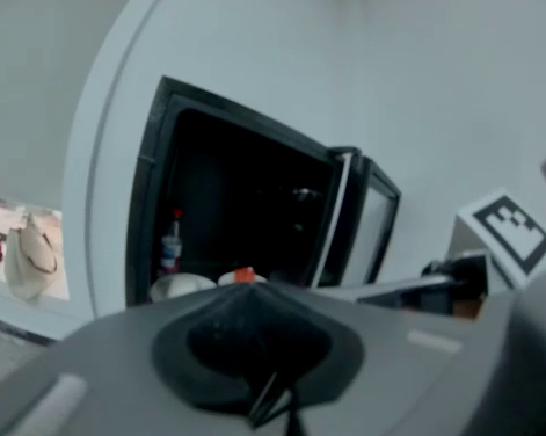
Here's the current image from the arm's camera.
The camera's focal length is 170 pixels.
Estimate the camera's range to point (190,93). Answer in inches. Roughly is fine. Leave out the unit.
7

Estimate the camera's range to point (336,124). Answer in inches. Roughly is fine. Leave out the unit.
31

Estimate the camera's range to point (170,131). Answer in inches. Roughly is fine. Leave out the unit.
7

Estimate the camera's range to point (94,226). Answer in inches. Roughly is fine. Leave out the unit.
16

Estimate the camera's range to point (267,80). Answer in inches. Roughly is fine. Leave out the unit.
22

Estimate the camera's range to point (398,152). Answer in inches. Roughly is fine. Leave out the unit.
23

